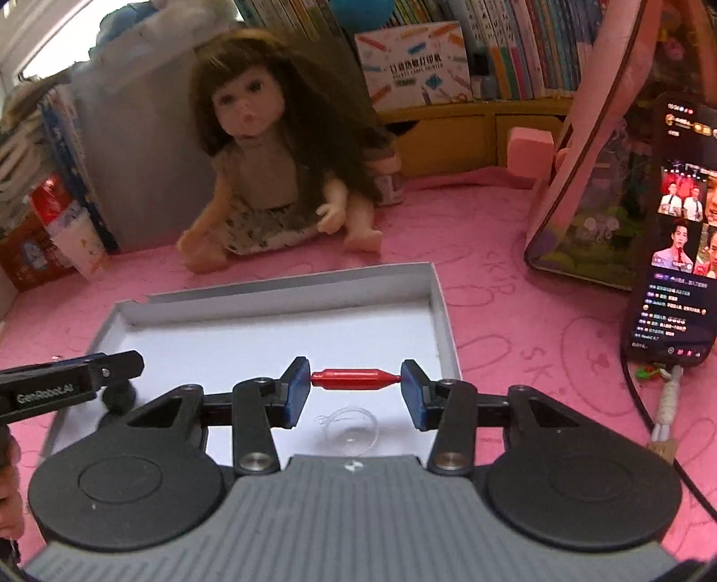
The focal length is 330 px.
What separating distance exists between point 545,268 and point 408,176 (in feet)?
0.655

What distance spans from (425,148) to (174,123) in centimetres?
31.4

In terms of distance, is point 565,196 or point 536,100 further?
point 536,100

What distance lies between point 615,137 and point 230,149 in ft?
1.074

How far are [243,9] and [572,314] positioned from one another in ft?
1.546

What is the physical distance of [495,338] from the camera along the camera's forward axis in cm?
20.8

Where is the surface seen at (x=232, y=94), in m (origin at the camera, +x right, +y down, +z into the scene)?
(-0.106, -0.165, 0.240)

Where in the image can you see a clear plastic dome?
(352, 430)

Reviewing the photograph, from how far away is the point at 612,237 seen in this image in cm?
18.6

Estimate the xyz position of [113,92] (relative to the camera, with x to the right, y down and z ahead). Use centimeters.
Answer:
(-32.9, -26.4, 30.6)

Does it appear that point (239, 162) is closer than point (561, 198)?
No

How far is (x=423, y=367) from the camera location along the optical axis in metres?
0.202

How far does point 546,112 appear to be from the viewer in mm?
309

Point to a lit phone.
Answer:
(676,233)

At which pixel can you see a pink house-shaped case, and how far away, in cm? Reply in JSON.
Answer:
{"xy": [594, 173], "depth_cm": 16.8}

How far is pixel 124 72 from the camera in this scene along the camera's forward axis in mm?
293

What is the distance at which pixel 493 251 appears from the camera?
270mm

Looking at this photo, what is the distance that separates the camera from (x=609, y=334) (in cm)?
18.3

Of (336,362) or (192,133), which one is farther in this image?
(192,133)

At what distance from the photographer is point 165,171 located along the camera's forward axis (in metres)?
0.379
